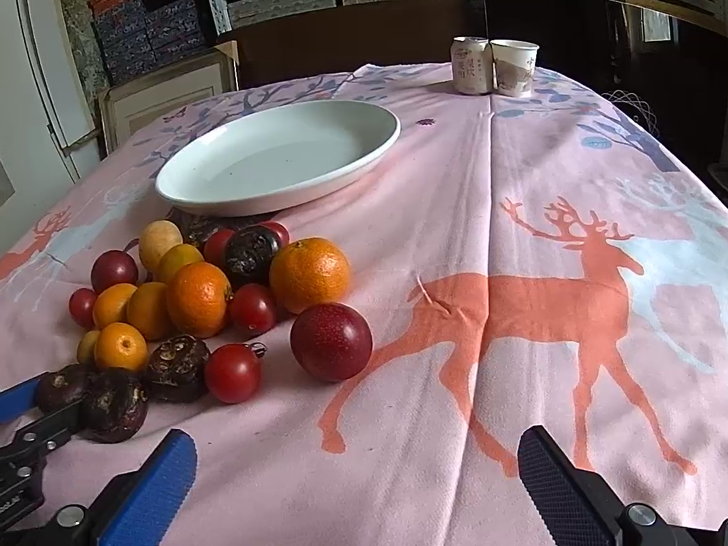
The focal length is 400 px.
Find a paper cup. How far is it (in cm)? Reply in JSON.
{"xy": [513, 56], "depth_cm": 45.4}
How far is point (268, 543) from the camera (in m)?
0.133
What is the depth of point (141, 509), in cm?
7.5
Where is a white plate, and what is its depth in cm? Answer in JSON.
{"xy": [275, 158], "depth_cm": 40.8}
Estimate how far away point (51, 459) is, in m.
0.170
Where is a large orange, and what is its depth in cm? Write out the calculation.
Position in the image: (308, 270)
Opposite edges: (270, 285), (347, 261)
Span in pixels = sqrt((347 - 270)^2 + (285 - 261)^2) = 81 px
Actual span ≈ 4.6 cm
Depth = focal length * actual span / span in pixels = 400 * 4.6 / 81 = 22.7 cm
